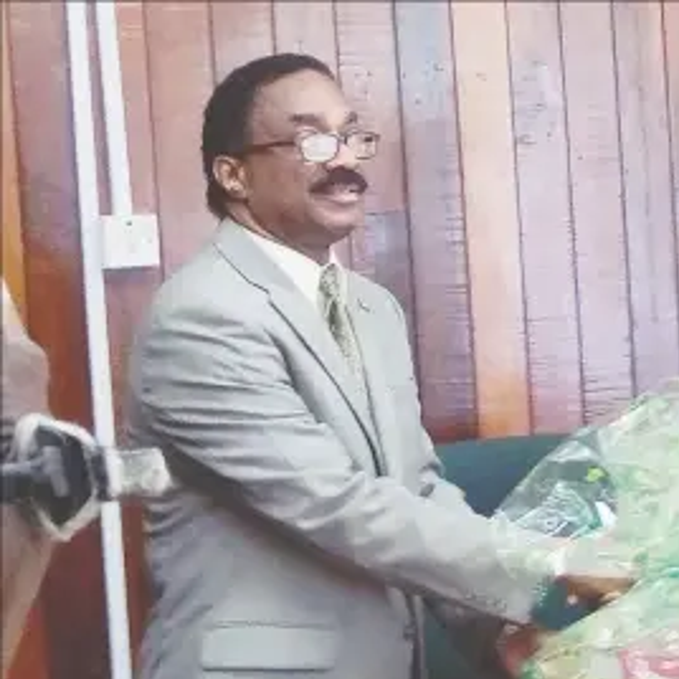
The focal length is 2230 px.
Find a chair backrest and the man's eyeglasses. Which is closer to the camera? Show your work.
Chair backrest: at (482, 497), depth ≈ 297.8 cm
Man's eyeglasses: at (325, 145), depth ≈ 252.0 cm
Compare the depths: 252.0 < 297.8
Answer: man's eyeglasses
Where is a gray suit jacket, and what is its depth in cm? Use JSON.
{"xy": [290, 551], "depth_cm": 243.1}
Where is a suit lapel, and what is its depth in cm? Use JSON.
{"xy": [297, 317], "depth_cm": 243.1}
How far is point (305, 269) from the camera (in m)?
2.503
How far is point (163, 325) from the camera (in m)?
2.392
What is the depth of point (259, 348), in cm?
239.1
